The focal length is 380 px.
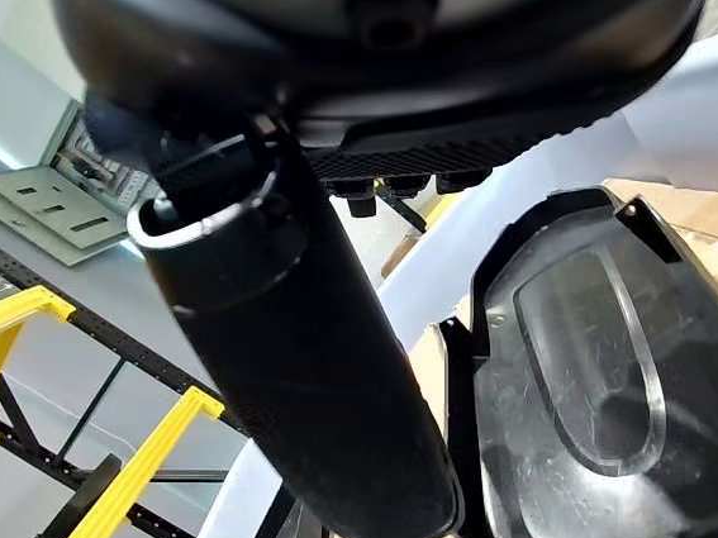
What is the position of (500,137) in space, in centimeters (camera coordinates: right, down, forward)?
(2.3, -2.1, 6.2)

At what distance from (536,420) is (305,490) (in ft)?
0.47

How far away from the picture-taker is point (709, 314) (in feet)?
0.48

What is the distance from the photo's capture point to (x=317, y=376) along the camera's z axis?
2.43 inches

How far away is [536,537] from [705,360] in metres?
0.10

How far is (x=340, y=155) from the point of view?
0.217ft

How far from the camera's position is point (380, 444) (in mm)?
70

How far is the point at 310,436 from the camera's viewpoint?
2.61 inches

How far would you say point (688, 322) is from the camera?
0.494 ft

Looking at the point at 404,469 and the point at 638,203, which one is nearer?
the point at 404,469

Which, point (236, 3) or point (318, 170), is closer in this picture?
point (236, 3)

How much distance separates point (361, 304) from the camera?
6.3 cm

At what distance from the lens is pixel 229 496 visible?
45.1 centimetres

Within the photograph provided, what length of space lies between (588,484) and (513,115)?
0.17m

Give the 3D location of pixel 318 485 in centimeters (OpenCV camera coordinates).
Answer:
(-0.8, 4.1, 7.2)

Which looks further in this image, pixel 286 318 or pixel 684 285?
pixel 684 285

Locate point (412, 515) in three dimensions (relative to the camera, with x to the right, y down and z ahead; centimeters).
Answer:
(1.1, 5.1, 7.9)

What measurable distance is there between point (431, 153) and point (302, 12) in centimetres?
3.1

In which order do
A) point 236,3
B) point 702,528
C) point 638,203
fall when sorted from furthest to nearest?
point 638,203
point 702,528
point 236,3

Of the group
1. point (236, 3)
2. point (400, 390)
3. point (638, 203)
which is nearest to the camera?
point (236, 3)

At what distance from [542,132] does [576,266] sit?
185 mm

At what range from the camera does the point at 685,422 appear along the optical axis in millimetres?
133

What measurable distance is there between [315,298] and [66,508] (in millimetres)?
943
